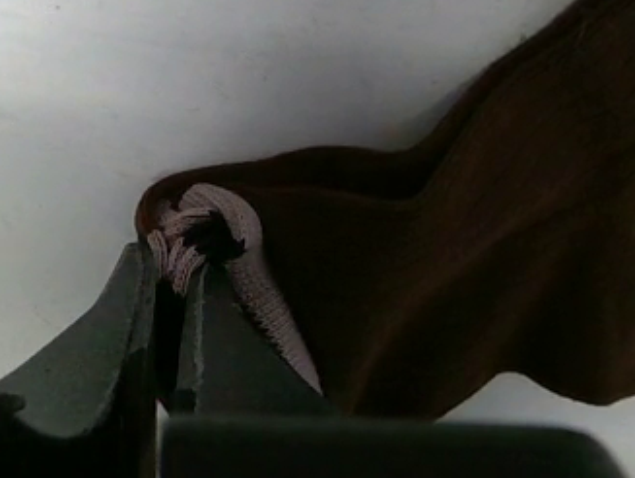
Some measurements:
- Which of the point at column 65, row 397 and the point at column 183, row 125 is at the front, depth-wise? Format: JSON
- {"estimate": "point at column 65, row 397"}
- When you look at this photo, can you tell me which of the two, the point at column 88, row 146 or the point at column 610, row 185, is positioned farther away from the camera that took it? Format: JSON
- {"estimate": "point at column 610, row 185"}
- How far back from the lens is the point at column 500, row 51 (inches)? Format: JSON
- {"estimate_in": 5.9}
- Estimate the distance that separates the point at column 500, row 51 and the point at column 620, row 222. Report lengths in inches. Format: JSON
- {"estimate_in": 2.0}
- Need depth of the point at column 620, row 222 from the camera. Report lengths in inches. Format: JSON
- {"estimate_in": 6.9}
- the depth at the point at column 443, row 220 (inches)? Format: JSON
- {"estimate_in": 6.4}
